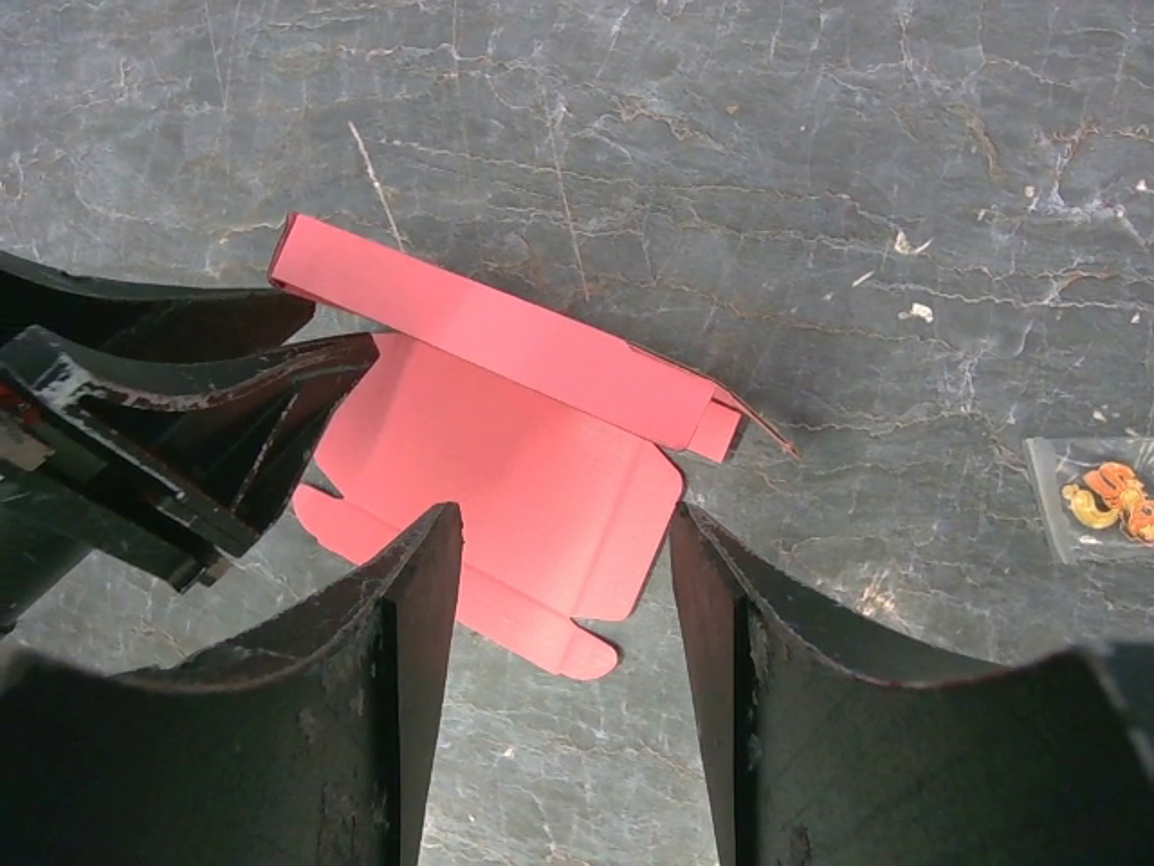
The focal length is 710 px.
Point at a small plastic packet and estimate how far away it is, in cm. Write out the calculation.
Location: (1091, 482)
Endpoints: (1089, 439), (1089, 560)
Size in pixels = 560 - 439 = 121 px
Actual size ≈ 4.0 cm
Distance from the camera = focal length * actual size / size in pixels = 710 * 4.0 / 121 = 23.5 cm
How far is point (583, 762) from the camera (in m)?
0.28
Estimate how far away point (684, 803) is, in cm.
26.8
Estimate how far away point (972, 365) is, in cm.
23.9
